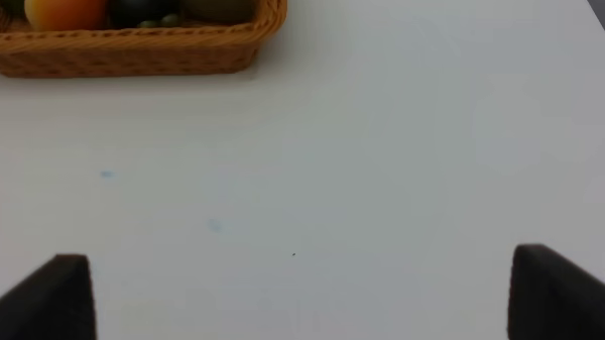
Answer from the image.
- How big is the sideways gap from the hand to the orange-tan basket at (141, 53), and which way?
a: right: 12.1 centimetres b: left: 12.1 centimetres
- b
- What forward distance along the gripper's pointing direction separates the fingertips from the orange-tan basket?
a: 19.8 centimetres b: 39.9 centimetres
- b
